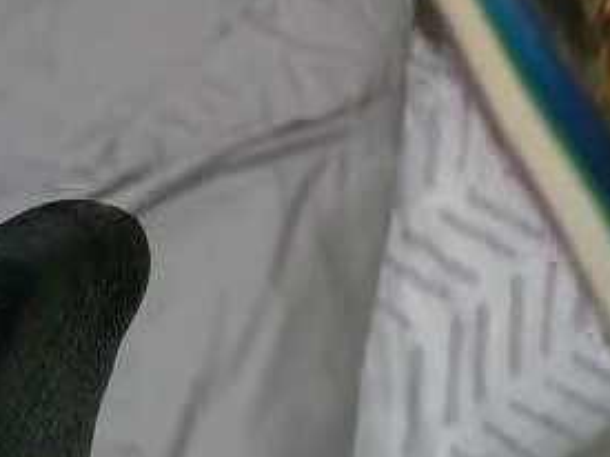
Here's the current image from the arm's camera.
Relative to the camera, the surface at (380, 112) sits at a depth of 31.2 cm.
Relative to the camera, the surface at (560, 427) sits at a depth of 32.2 cm.
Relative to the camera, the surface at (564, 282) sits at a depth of 33.0 cm.
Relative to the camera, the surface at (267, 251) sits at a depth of 28.4 cm.
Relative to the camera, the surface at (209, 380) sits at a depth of 26.5 cm.
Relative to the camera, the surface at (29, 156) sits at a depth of 30.1 cm.
